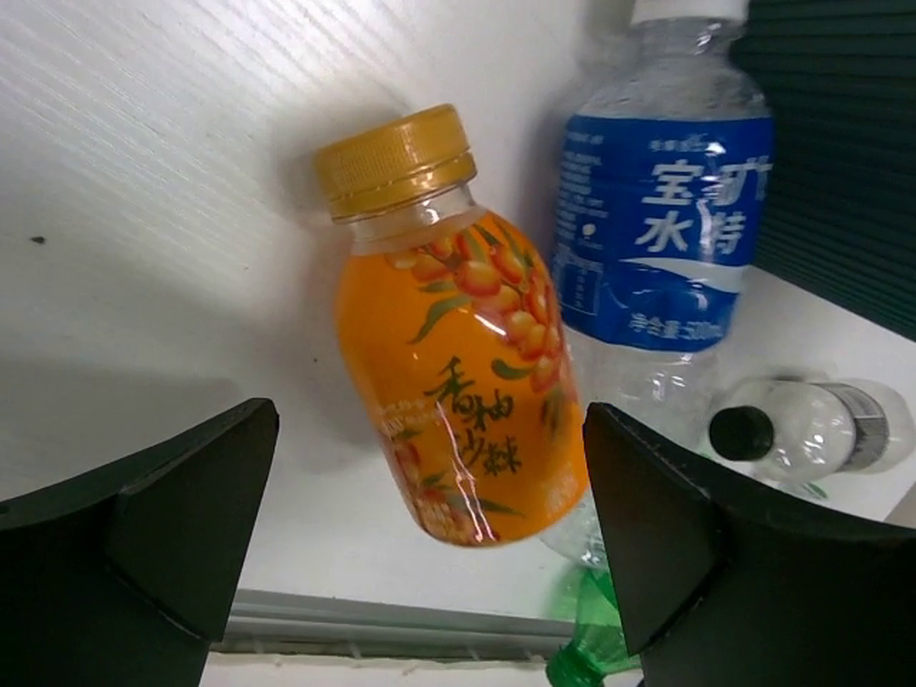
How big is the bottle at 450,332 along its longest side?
11.4cm.
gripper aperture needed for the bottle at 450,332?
5.8cm.
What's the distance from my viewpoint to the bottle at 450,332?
13.4cm.
